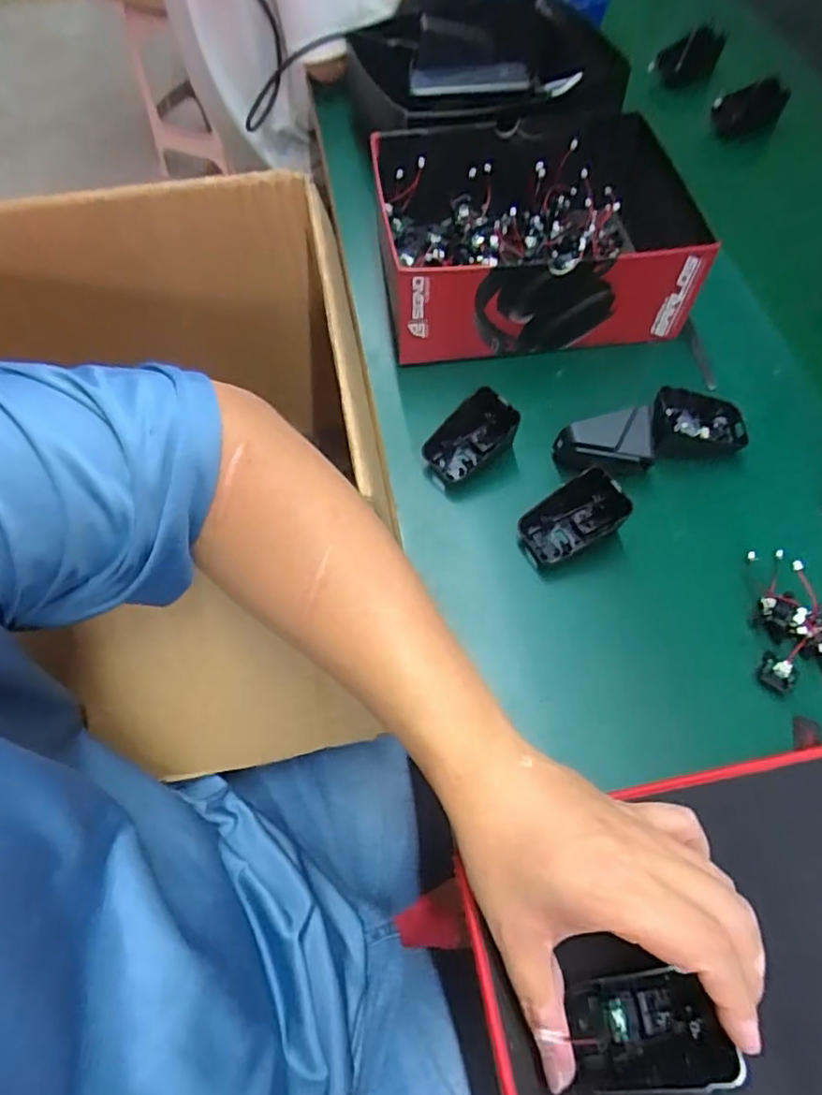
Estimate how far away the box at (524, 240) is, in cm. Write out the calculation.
Opposite edges: (379, 242), (718, 244)
Physical size ≈ 28.6 cm
Size in pixels = sqrt((718 - 379)^2 + (244 - 242)^2) = 339 px
Focal length ≈ 620 px
Distance = focal length * physical size / size in pixels = 620 * 28.6 / 339 = 52.3 cm
